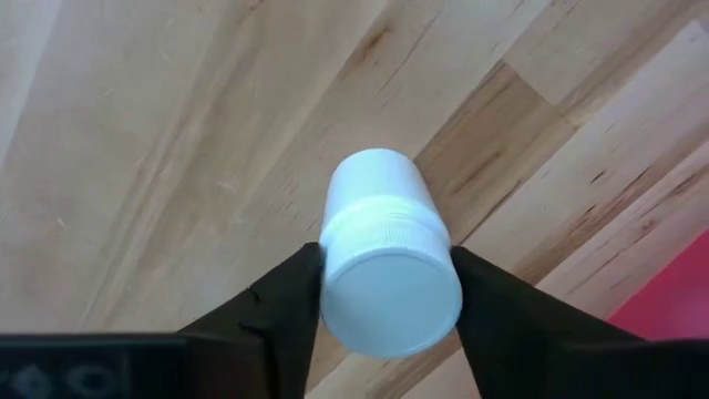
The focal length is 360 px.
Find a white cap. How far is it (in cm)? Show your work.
Pixel: (390, 299)
Opposite edges: (326, 254), (449, 252)
Span in pixels = √((449 - 326)² + (254 - 252)²) = 123 px
Physical span ≈ 3.1 cm
Distance from the camera = focal length · physical span / span in pixels = 360 · 3.1 / 123 = 9.1 cm
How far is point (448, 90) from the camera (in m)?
0.134
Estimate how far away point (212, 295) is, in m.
0.174
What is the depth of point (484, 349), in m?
0.081
